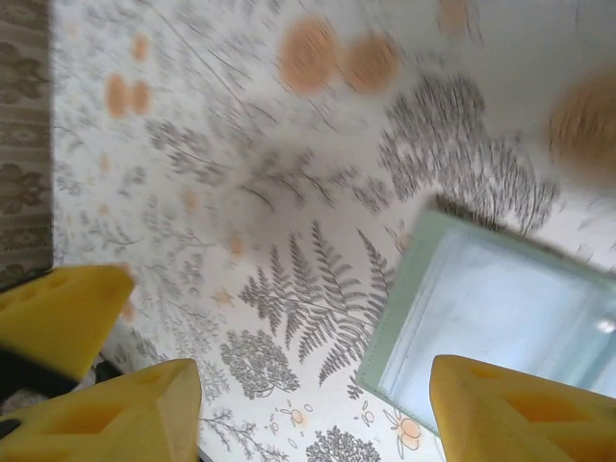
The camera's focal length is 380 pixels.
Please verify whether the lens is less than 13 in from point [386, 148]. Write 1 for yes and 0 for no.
1

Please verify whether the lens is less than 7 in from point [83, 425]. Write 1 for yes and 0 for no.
1

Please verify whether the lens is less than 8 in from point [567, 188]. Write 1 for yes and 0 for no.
1

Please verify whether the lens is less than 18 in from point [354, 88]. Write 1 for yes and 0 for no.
1

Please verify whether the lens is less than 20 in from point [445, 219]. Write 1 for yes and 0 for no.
1

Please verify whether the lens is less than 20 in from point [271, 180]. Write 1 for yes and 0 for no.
1

